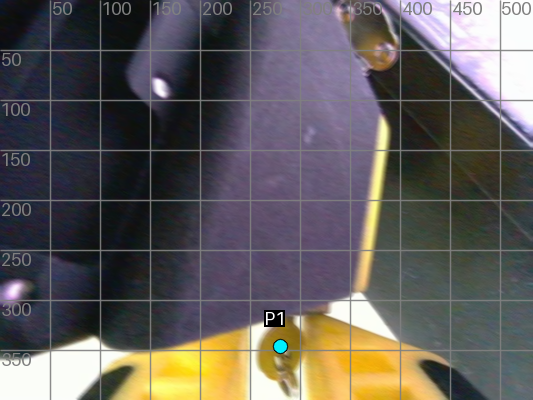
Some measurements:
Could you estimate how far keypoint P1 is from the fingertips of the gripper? 0.8 cm
